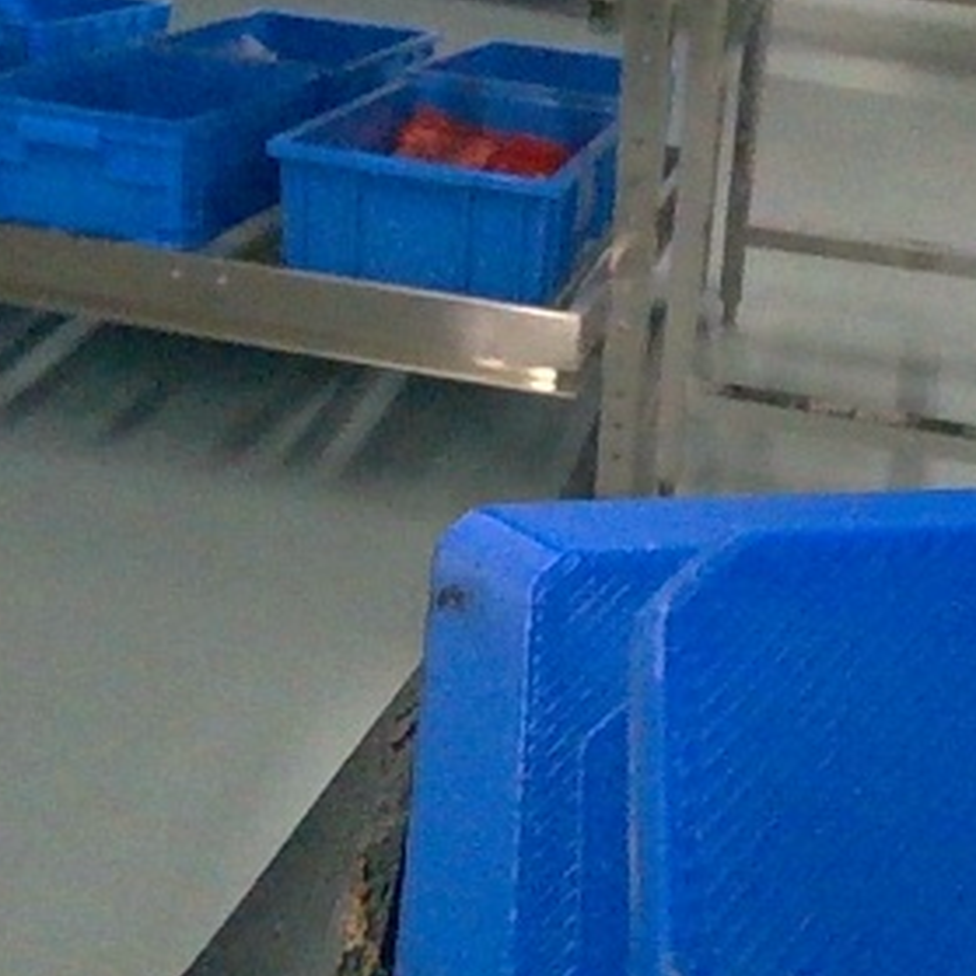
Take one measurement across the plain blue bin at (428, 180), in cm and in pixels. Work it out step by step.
Actual span ≈ 38.8 cm
Endpoints: (279, 156), (596, 209)
Span in the image = sqrt((596 - 279)^2 + (209 - 156)^2) = 321 px
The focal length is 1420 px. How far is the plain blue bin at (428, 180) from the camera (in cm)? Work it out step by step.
Distance from the camera = focal length * actual span / span in the image = 1420 * 38.8 / 321 = 171.6 cm
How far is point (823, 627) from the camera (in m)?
0.069
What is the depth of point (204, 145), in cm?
176.3
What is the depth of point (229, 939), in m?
0.069
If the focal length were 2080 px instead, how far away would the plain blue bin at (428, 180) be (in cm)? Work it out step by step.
Distance from the camera = focal length * actual span / span in the image = 2080 * 38.8 / 321 = 251.4 cm
